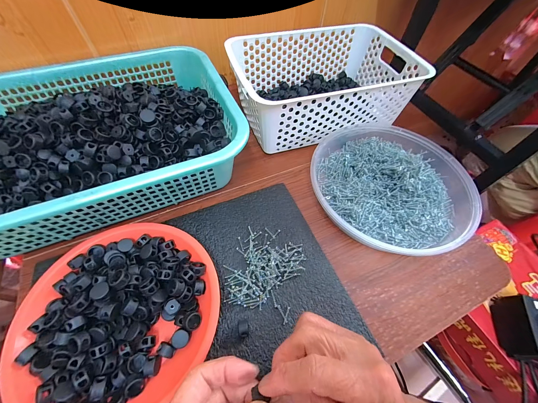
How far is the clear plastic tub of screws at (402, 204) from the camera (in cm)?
35.2
